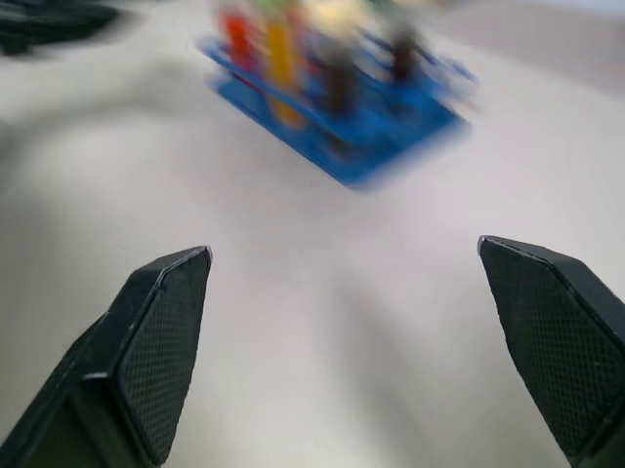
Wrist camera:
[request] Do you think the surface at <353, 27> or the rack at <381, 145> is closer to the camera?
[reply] surface at <353, 27>
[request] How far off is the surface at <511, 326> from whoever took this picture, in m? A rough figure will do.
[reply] 0.09
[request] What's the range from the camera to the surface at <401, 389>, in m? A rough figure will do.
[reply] 0.18
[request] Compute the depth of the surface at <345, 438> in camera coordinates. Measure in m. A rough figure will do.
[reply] 0.17
